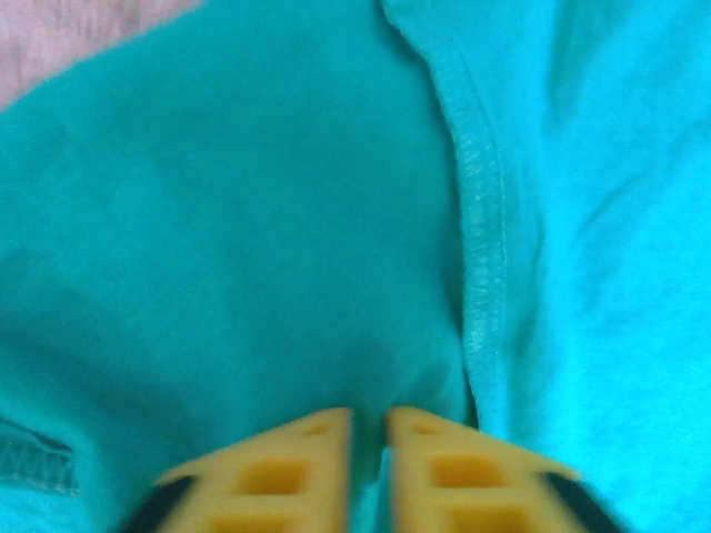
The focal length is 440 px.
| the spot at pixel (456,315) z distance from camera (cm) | 9.5 |
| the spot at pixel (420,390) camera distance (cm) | 9.6 |
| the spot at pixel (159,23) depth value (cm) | 8.0 |
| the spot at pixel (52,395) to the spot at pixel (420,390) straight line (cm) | 7.5 |
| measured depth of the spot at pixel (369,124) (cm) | 9.0 |
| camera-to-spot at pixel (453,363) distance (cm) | 9.6 |
